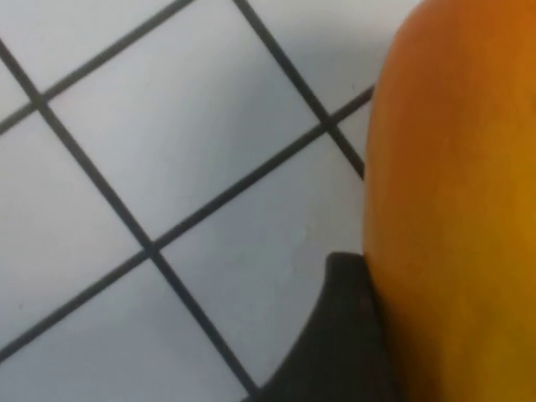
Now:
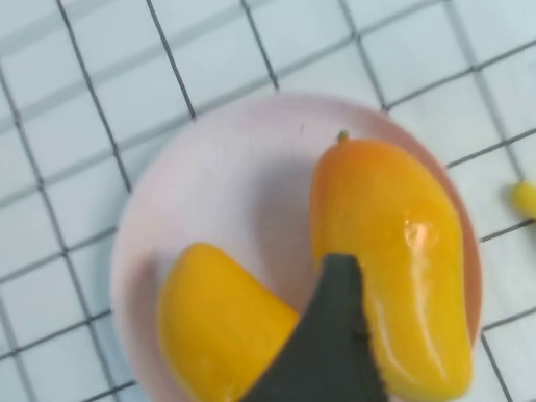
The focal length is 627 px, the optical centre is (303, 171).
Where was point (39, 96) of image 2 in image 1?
out of view
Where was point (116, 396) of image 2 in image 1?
out of view
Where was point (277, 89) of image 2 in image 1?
out of view
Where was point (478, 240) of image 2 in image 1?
out of view
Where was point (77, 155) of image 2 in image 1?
out of view
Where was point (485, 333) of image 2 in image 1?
out of view
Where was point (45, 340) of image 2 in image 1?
out of view
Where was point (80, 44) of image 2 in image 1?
out of view
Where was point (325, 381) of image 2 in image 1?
on the gripper
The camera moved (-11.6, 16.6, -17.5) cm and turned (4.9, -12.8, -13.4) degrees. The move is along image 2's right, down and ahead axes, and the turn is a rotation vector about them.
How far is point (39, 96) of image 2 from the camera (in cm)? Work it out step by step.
Same point in image 1: out of view, so can't triangulate
Depth by eye: about 36.0 cm
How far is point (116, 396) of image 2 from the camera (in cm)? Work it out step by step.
Same point in image 1: out of view, so can't triangulate
Depth by eye: about 34.2 cm
